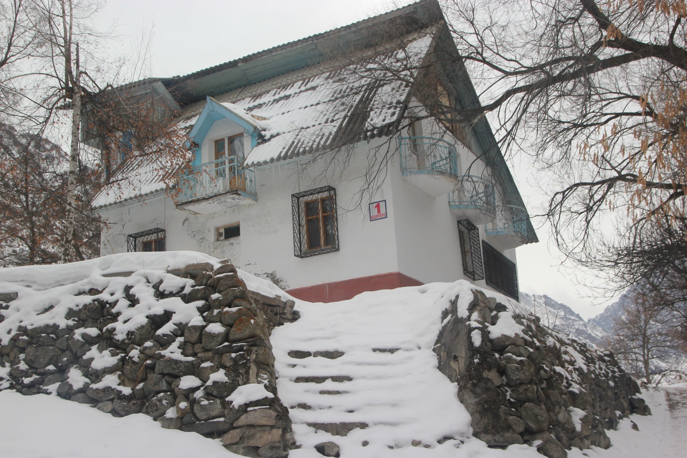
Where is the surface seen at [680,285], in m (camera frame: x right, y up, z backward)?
(9.37, -1.56, -16.17)

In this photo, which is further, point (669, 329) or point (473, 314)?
point (669, 329)

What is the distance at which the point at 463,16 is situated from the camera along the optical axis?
31.1 feet

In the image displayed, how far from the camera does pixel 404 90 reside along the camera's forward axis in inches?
499

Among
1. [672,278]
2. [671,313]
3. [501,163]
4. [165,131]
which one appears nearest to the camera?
[501,163]

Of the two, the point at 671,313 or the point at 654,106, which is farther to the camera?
the point at 671,313

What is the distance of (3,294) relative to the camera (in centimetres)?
746

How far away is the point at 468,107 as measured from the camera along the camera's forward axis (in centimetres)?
1130

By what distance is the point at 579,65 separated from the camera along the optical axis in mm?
7734

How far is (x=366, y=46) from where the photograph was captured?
11992 millimetres

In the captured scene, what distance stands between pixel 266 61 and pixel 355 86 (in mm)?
7098

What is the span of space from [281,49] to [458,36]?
8.82 m

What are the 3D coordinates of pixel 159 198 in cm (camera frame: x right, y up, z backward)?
(-506, 85, -1603)

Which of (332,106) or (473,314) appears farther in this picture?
(332,106)

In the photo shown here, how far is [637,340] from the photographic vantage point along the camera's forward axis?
2461 cm

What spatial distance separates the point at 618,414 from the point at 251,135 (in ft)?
32.9

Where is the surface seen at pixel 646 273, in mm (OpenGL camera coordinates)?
(6770, -989, -13016)

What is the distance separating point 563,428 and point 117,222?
1373 cm

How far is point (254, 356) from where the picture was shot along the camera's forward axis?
6727mm

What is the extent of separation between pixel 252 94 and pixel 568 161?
10894mm

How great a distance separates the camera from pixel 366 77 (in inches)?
411

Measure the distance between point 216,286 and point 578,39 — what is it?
5.84m

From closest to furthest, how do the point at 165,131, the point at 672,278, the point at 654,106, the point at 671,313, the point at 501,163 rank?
the point at 654,106 < the point at 501,163 < the point at 165,131 < the point at 672,278 < the point at 671,313
